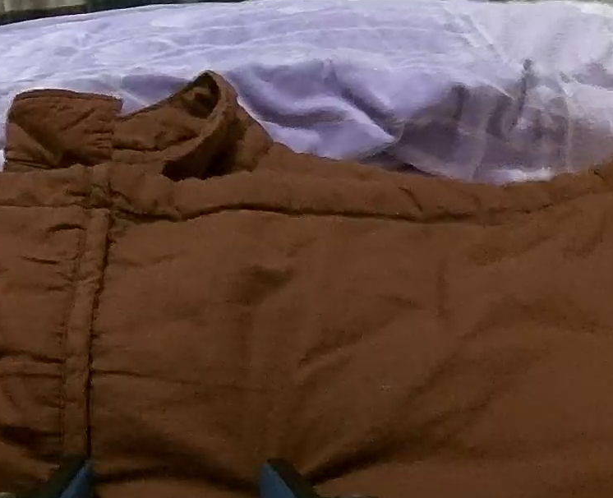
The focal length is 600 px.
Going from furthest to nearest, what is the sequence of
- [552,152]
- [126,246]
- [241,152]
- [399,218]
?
[552,152] > [241,152] > [399,218] > [126,246]

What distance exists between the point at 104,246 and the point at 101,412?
5.9 centimetres

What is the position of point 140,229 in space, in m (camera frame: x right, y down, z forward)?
(-0.052, -0.007, 0.188)

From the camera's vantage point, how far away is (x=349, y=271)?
8.10 inches

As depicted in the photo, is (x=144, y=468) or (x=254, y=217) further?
(x=254, y=217)

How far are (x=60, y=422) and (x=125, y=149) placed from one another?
217 millimetres

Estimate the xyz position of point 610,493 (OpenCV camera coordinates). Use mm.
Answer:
(86, 61, 142)

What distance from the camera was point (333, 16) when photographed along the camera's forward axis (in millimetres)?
587

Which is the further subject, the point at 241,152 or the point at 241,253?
the point at 241,152

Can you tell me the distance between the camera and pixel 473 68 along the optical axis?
1.419ft

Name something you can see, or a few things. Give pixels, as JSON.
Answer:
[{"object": "brown jacket", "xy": [256, 308]}, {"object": "rumpled purple duvet", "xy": [92, 70]}]

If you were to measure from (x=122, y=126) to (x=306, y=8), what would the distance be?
0.342m

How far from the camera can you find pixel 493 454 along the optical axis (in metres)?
0.156

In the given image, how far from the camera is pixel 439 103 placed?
0.414 meters

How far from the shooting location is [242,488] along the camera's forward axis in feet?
0.433

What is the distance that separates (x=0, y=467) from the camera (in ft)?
0.414

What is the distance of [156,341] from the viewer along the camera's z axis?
151 millimetres

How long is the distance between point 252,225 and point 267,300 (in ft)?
0.131
